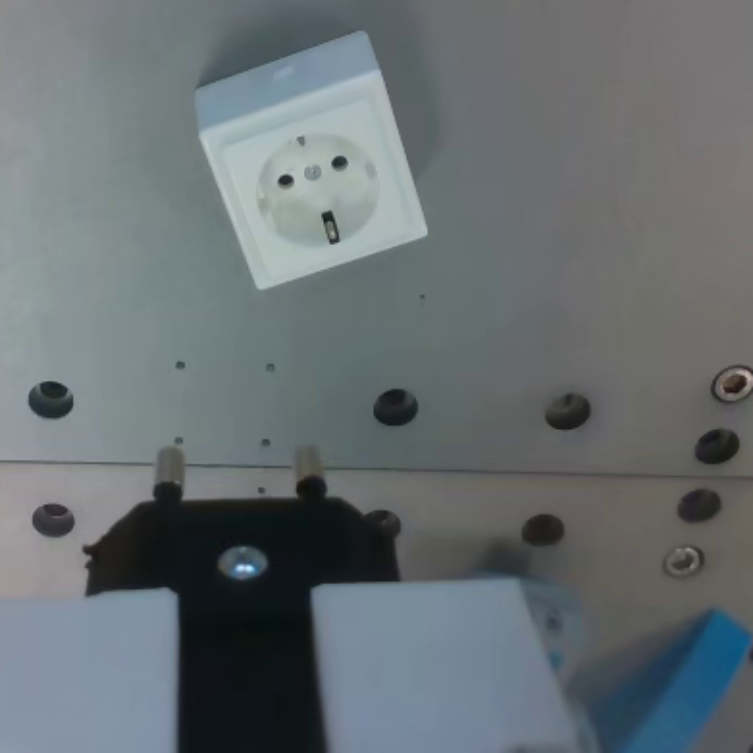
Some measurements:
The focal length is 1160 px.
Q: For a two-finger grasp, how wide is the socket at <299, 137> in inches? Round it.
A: 2 in
